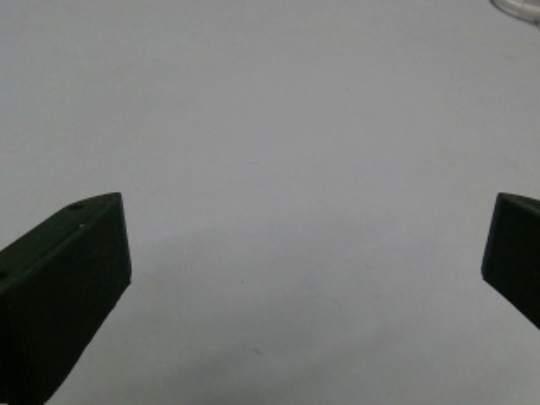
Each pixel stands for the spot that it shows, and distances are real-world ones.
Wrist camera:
- spatial distance the point at 424,58 to the point at 397,388: 23cm.
- range to the point at 424,58: 27cm.
- depth at the point at 4,262: 6cm.
- which nearer the point at 140,203 vs the point at 353,113: The point at 140,203.
- the point at 375,117 distance to camera: 22cm.
- depth at the point at 397,388: 13cm.
